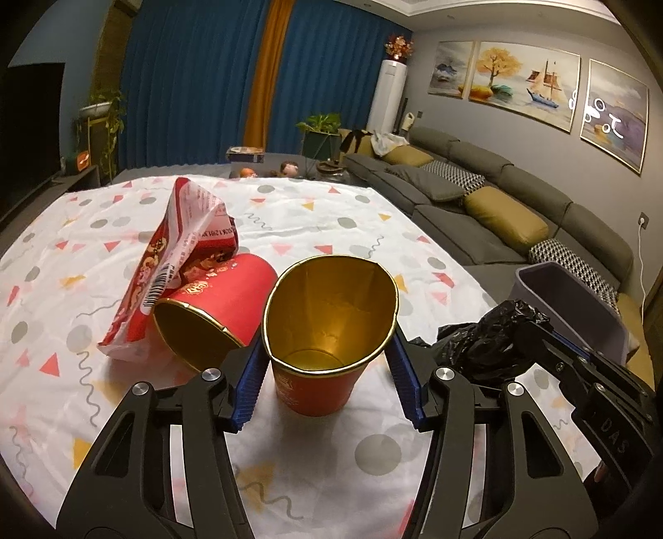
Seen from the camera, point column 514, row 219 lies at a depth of 1.30 m.
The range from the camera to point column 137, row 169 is 2.25 m.
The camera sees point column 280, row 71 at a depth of 2.33 m.
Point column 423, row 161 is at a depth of 2.11 m.
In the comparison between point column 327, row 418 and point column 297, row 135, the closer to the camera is point column 327, row 418.
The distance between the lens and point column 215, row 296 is 0.14 m.
